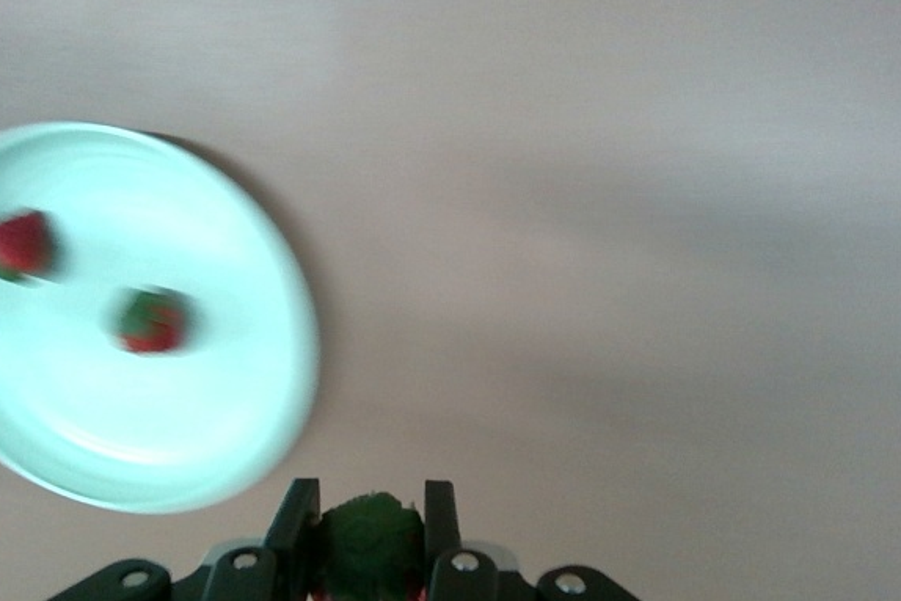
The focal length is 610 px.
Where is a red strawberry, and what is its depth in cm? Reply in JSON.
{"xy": [14, 247], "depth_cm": 29.1}
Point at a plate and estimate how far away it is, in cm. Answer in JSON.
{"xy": [154, 433], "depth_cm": 32.8}
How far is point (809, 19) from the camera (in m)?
0.257
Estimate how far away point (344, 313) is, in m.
0.309
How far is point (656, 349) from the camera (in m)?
0.303
